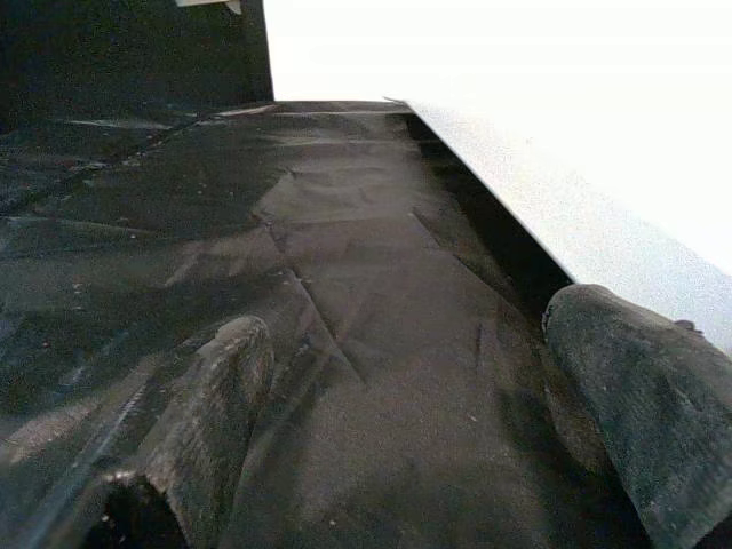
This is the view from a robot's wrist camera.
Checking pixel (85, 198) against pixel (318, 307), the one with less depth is pixel (318, 307).
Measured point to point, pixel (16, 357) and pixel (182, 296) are 0.066 meters apart.
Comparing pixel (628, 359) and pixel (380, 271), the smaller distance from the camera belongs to pixel (628, 359).
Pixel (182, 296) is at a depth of 0.218 meters.
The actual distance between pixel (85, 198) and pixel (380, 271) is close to 0.231 meters.
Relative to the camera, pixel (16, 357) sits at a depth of 0.176 meters.
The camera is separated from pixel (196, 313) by 0.205 meters.
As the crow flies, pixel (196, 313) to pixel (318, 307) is 0.054 meters.
